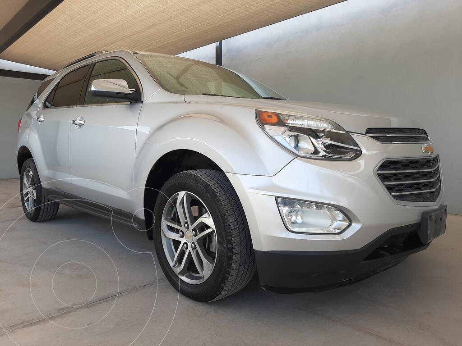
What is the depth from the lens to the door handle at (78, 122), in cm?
264.5
